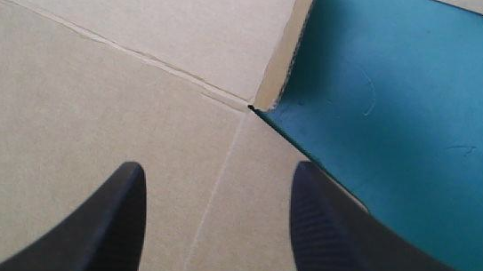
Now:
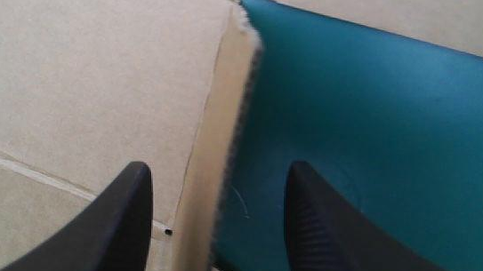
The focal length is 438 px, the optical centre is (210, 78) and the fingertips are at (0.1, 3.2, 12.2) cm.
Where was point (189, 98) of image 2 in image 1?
[275, 24]
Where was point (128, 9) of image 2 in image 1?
out of view
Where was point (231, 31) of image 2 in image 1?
out of view
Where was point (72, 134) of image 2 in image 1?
[196, 44]
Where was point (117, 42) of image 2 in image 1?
out of view
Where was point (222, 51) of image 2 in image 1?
out of view
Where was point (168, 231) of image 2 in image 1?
[250, 106]
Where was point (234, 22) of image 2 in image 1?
out of view
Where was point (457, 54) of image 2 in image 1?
[442, 4]
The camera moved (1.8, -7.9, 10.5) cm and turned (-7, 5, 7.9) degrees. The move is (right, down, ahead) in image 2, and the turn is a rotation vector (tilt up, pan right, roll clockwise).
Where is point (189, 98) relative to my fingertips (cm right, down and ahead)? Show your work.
In image 1: (275, 24)
Lens distortion: small
Without the rotation = (275, 24) rotated by (7, -5, -7.9) degrees = (226, -37)
Shift in y = -37 - 98 = -135 px
Pixels from centre = -37 - 78 = -115 px
Depth = (focal length * move down - pixels from centre * move ahead) / shift = (438 * (-7.9) - (-115) * 10.5) / (-135) = (-3460.2 - (-1207.5)) / (-135) = -2252.7 / (-135) = 16.7 cm
Right of the camera = (x - centre x) * depth / focal length = (189 - 210) * 16.7 / 438 = -0.8 cm
Down from the camera = (y - centre y) * depth / focal length = (98 - 78) * 16.7 / 438 = 0.8 cm
Offset = (right, down, depth) - fingertips = (-0.8, 0.8, 16.7) - (0.1, 3.2, 12.2) = (-0.9, -2.4, 4.5) cm
Would the fingertips close on that exact spot? no
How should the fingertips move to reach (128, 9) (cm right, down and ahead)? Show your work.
In image 1: out of view, so can't triangulate
Depth ~ 17.3 cm
Right of the camera = (x - centre x) * depth / focal length = (128 - 210) * 17.3 / 438 = -3.2 cm
Down from the camera = (y - centre y) * depth / focal length = (9 - 78) * 17.3 / 438 = -2.7 cm
Offset = (right, down, depth) - fingertips = (-3.2, -2.7, 17.3) - (0.1, 3.2, 12.2) = (-3.3, -5.9, 5.1) cm
Would the fingertips close on that exact spot? no
